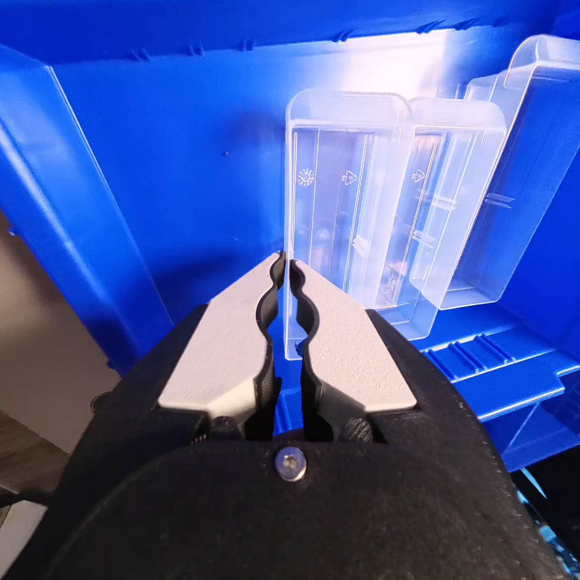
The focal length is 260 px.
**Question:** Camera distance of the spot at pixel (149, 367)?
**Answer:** About 7.4 cm from the camera.

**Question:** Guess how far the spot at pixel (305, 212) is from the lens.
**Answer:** 15.4 cm, roughly.

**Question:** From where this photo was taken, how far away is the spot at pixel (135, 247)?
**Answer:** Somewhere near 15.4 cm.

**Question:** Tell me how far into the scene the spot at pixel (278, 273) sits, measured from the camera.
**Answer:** Its depth is about 12.9 cm.

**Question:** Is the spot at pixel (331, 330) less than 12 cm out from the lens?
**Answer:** yes

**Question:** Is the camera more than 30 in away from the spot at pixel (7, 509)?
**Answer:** yes

